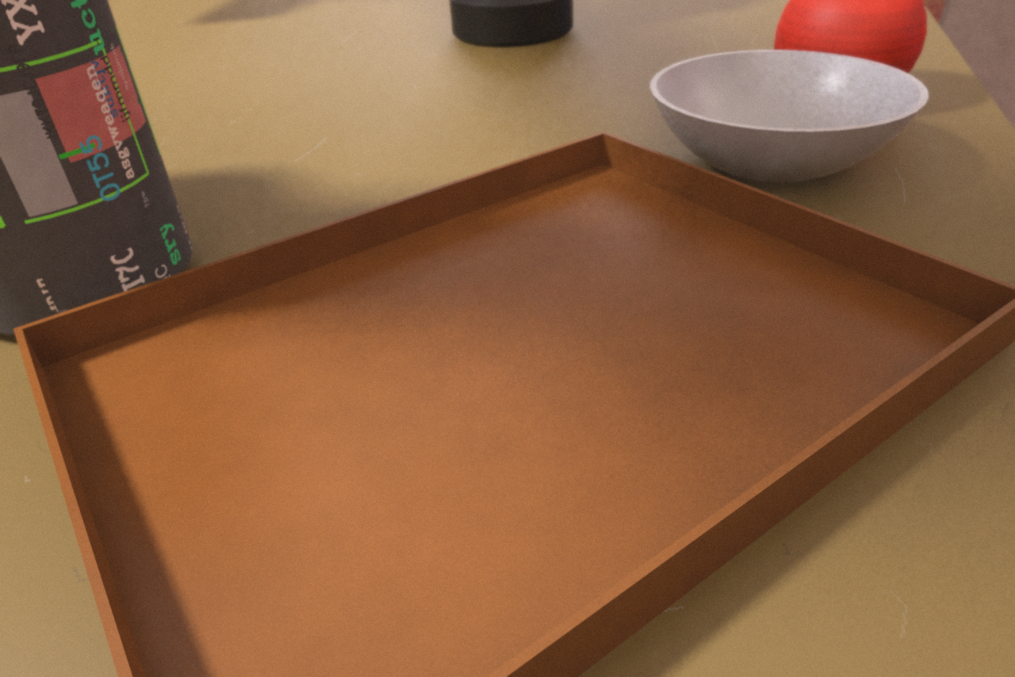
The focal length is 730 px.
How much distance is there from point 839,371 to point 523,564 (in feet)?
0.398

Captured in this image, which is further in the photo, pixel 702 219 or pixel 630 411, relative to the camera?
pixel 702 219

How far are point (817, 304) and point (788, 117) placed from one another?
0.584 feet

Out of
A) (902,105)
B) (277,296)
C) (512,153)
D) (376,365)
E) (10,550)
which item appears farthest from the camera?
(512,153)

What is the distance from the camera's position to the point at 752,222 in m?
0.308

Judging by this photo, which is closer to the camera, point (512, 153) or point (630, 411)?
point (630, 411)

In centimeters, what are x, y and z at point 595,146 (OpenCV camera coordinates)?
(4.4, -9.5, 36.4)

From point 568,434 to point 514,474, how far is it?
0.072 ft

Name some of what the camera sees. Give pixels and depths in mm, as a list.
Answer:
- bowl [785,104]: 398 mm

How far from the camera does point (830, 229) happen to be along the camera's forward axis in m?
0.278

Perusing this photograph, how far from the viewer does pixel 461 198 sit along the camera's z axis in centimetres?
32.9

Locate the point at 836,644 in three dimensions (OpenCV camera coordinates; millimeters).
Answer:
(72, 67, 159)

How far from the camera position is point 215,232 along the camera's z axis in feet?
1.114

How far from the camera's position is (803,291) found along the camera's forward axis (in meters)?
0.267

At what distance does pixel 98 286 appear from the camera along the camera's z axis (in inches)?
10.53

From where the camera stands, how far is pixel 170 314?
273 millimetres

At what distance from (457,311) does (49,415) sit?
5.15 inches

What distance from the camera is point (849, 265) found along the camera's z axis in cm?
27.8
